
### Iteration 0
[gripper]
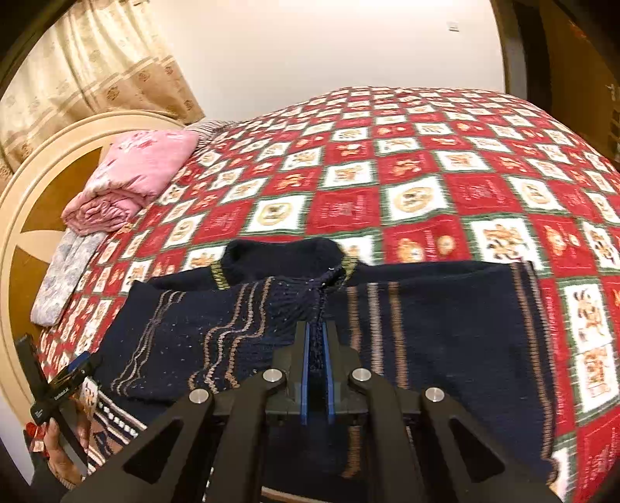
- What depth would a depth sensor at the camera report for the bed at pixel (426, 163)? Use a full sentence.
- Measured from the camera, the bed at pixel (426, 163) is 0.315 m away.
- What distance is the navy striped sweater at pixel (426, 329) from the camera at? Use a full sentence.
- The depth at the navy striped sweater at pixel (426, 329) is 0.158 m.

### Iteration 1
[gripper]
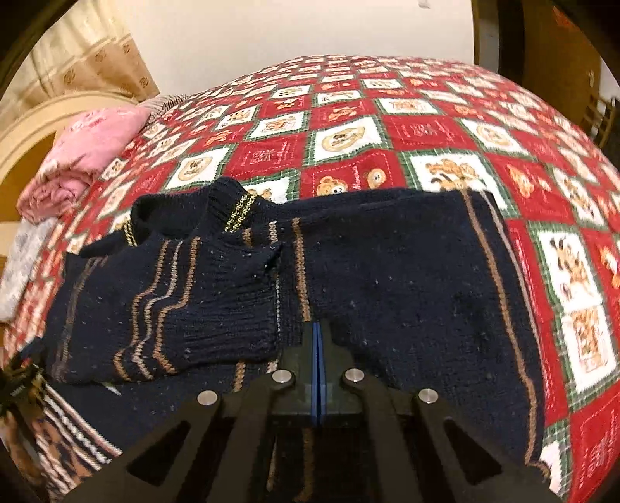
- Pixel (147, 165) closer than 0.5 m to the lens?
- Yes
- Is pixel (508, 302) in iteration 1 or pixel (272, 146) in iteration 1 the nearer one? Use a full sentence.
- Checking pixel (508, 302) in iteration 1 against pixel (272, 146) in iteration 1, the one with less depth is pixel (508, 302) in iteration 1.
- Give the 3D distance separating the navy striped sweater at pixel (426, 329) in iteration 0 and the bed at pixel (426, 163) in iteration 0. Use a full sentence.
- The straight-line distance between the navy striped sweater at pixel (426, 329) in iteration 0 and the bed at pixel (426, 163) in iteration 0 is 0.276 m.
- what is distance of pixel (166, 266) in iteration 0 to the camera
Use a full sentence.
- The picture puts pixel (166, 266) in iteration 0 at a depth of 0.338 m.
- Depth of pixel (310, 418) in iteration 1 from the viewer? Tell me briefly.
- Pixel (310, 418) in iteration 1 is at a depth of 0.061 m.
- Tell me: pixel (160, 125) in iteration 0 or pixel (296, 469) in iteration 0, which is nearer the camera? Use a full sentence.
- In the comparison between pixel (160, 125) in iteration 0 and pixel (296, 469) in iteration 0, the closer to the camera is pixel (296, 469) in iteration 0.
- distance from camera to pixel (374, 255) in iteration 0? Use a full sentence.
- Along the camera's viewing axis, pixel (374, 255) in iteration 0 is 0.243 m out.
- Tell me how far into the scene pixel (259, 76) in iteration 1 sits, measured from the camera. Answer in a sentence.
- The distance between the camera and pixel (259, 76) in iteration 1 comes out to 0.661 m.
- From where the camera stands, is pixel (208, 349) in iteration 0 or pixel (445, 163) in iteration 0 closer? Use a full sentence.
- From the camera's viewpoint, the closer of pixel (208, 349) in iteration 0 and pixel (445, 163) in iteration 0 is pixel (208, 349) in iteration 0.
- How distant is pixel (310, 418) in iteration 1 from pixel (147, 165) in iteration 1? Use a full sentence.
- The distance from pixel (147, 165) in iteration 1 to pixel (310, 418) in iteration 1 is 0.469 m.
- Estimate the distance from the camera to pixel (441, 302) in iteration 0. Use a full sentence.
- Pixel (441, 302) in iteration 0 lies at roughly 0.162 m from the camera.
